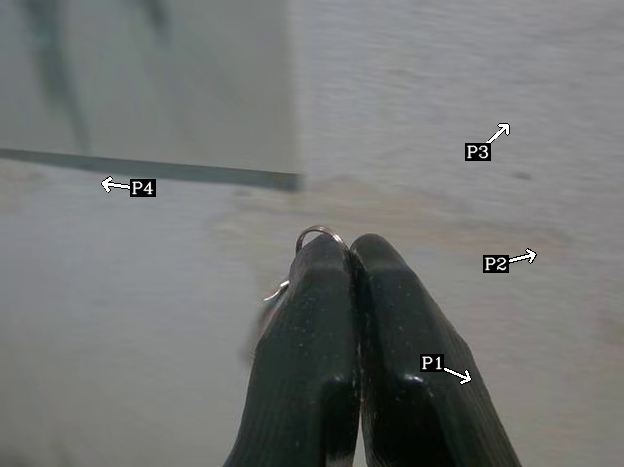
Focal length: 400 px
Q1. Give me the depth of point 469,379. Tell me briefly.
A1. Looks like 2.4 in.

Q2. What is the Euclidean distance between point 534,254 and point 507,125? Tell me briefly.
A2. Looks like 2.2 in.

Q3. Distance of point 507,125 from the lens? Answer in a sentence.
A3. It's roughly 5.7 in from the lens.

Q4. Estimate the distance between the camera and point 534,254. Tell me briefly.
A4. Maybe 6.5 in.

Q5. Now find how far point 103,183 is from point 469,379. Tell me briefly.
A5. Looks like 9.3 in.

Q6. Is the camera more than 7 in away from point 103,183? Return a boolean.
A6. true

